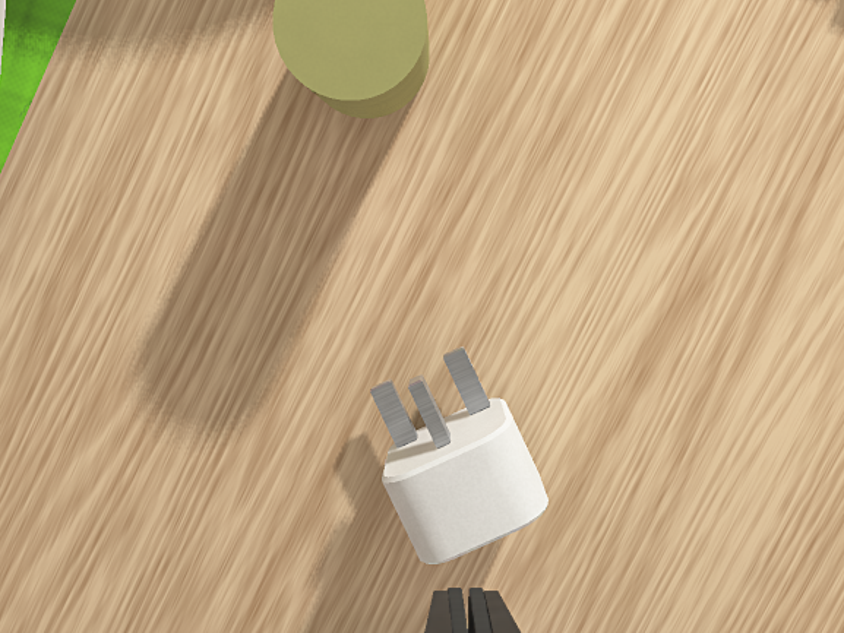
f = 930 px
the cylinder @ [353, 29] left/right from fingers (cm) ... left by 2.2
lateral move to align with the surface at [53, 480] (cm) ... left by 11.3
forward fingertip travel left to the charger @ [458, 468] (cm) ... 7.1
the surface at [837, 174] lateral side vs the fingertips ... right
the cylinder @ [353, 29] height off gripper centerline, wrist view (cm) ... up by 11.0
